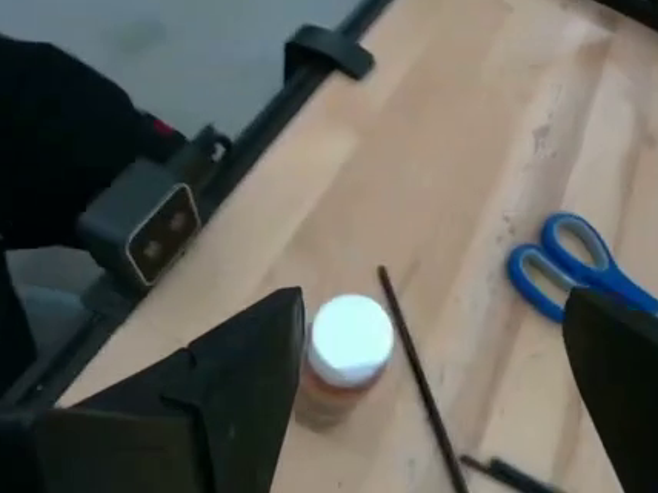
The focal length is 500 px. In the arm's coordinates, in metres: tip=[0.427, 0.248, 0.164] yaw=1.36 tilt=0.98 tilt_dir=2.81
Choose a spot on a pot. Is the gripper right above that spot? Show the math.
Pot: pixel (348, 335)
Going straight down, the gripper lands at: (346, 443)
Gap right in the image ≈ -0.012 m
Gap up in the image ≈ 0.013 m
Image right, in the arm's axes = (cos(yaw), sin(yaw)) = (cos(1.36), sin(1.36)) = (0.209, 0.978)
Image up, in the arm's axes = (-sin(yaw), cos(yaw)) = (-0.978, 0.209)
Move = gap right · image right + gap up · image up = -0.012 · (0.209, 0.978) + 0.013 · (-0.978, 0.209) = (-0.015, -0.009) m
New position = tip + move = (0.427, 0.248) + (-0.015, -0.009) = (0.412, 0.239) m
Length of the move = √((-0.015)² + (-0.009)²) = 0.017 m
Lined up (within 0.02 m)? 0.017 < 0.02, so yes
